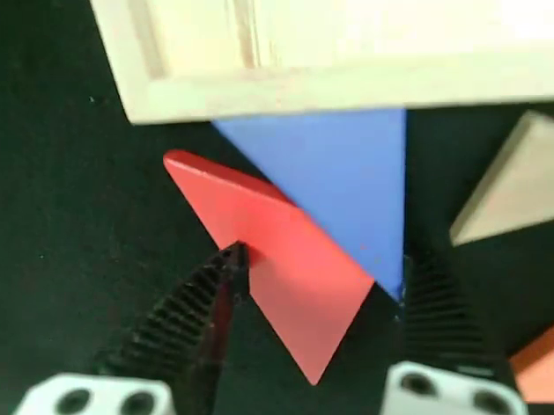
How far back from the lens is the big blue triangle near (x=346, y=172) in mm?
104 millimetres, roughly.

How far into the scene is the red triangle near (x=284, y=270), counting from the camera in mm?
Looks like 125 millimetres.

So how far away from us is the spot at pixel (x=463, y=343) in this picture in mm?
I'd say 87 millimetres.

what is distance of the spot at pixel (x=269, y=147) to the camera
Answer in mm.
I'd say 107 millimetres.

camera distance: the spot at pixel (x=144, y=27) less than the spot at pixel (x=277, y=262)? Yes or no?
yes

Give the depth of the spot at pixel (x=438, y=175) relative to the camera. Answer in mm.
Roughly 102 millimetres from the viewpoint.

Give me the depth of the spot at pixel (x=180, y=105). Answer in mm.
Roughly 102 millimetres from the viewpoint.

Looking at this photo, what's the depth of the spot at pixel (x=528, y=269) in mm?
The depth is 108 millimetres.

